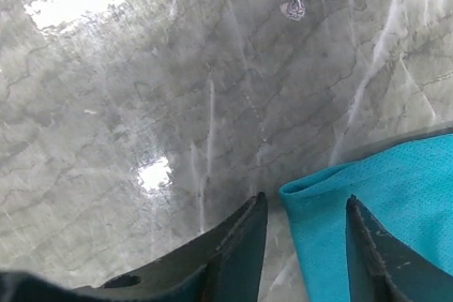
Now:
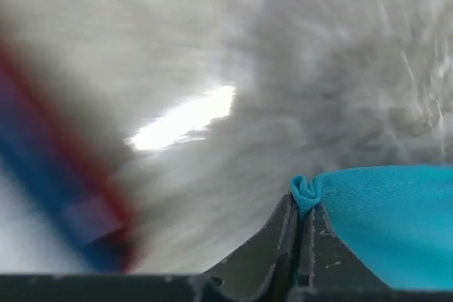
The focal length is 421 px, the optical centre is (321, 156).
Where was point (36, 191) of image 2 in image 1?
out of view
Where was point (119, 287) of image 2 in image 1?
on the gripper
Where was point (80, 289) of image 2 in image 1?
on the gripper
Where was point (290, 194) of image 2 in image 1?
on the gripper
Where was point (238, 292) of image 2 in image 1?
on the gripper
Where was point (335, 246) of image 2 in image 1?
on the gripper
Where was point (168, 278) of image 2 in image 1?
on the gripper
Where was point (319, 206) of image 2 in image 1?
on the gripper
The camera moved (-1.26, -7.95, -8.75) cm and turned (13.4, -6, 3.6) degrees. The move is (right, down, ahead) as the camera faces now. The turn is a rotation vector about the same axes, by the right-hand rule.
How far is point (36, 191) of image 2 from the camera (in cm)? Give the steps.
Match in image 1: out of view, so can't triangulate
Depth ≈ 15.1 cm
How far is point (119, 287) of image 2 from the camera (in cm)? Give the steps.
Match in image 1: it moves with the camera, so can't triangulate
Depth ≈ 3.4 cm
